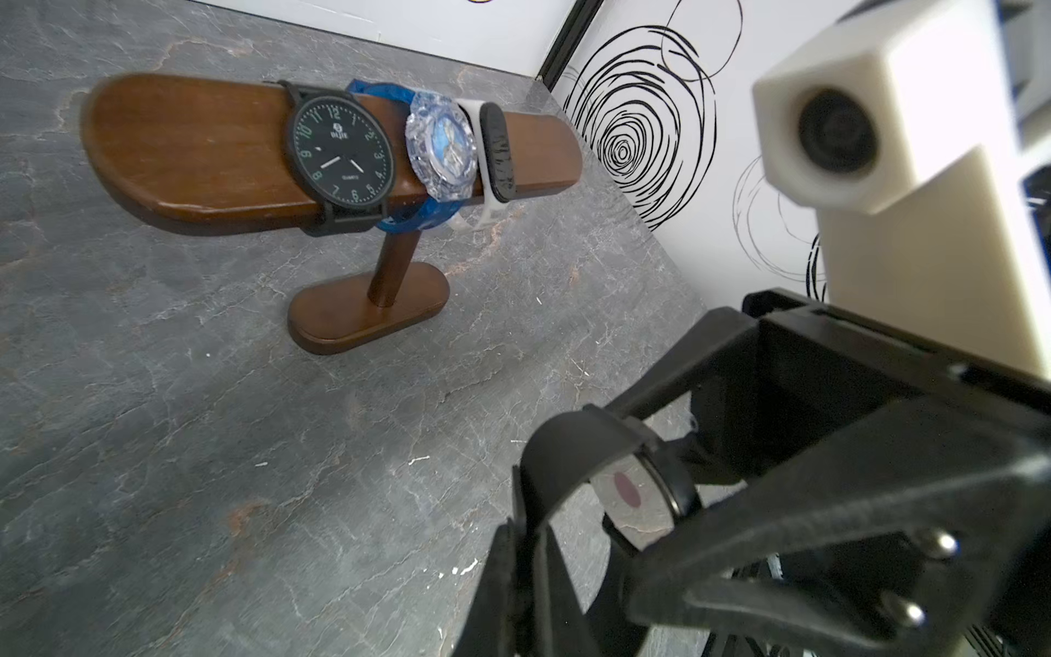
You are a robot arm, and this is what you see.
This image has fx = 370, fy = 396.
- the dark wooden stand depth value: 5 in
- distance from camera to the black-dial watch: 6 in
